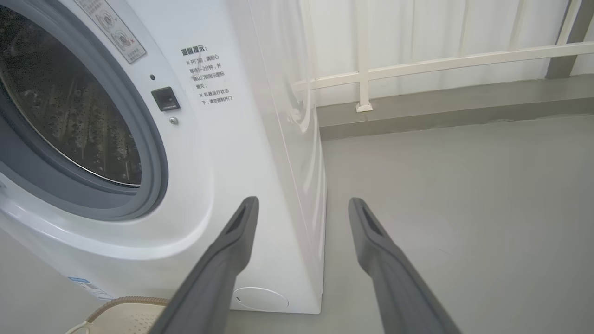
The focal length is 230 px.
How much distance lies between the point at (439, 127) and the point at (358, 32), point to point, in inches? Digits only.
20.5
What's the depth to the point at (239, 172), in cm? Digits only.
24.8
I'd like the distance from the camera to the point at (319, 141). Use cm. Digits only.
63.1
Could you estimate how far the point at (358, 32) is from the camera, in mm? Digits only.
918
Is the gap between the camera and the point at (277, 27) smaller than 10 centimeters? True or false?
False.
